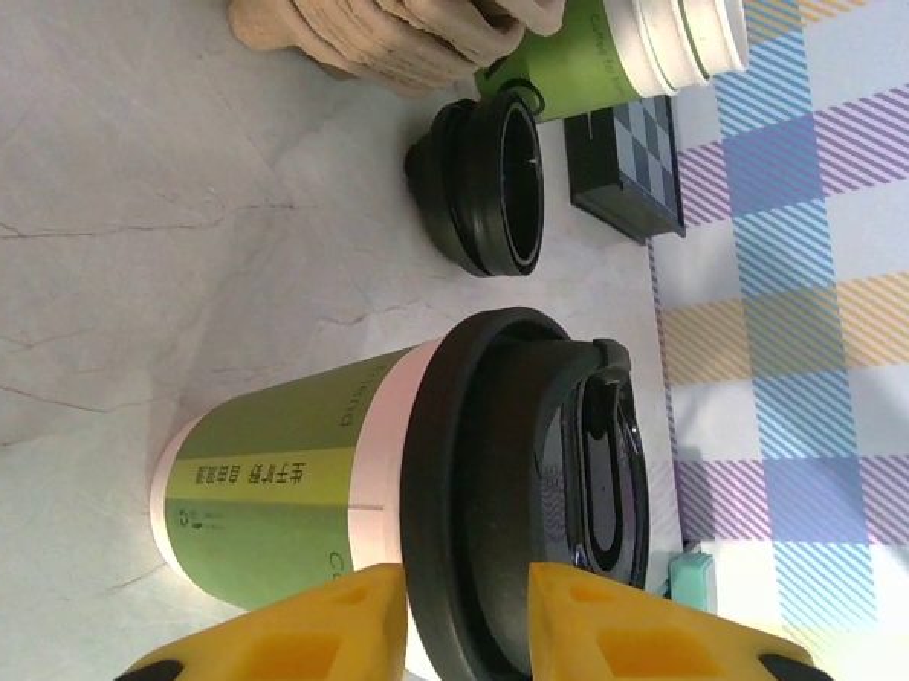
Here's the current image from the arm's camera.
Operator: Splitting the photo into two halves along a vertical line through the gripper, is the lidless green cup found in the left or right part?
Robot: Right.
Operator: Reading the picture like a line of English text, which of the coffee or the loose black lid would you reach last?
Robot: The loose black lid.
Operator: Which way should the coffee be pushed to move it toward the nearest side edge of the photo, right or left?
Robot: Left.
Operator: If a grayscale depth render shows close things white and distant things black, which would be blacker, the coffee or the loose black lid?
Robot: The loose black lid.
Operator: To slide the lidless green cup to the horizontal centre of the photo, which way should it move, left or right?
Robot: Left.
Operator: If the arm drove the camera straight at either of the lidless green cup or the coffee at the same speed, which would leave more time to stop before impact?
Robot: The lidless green cup.
